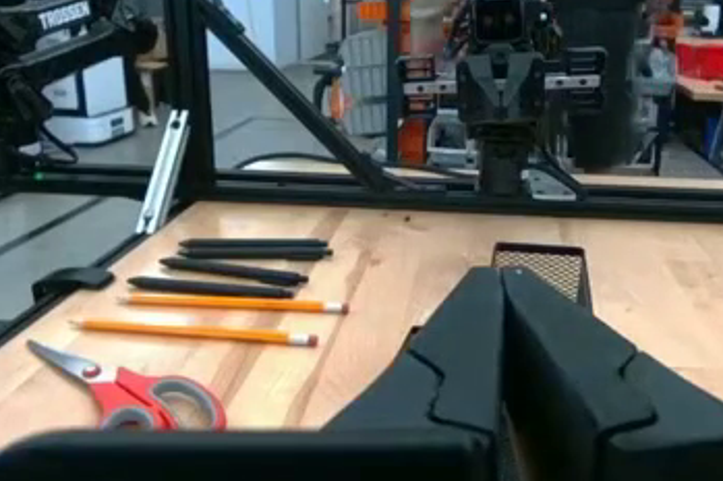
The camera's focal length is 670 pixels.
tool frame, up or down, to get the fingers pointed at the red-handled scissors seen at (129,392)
down
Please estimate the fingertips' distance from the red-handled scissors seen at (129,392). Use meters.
0.365 m
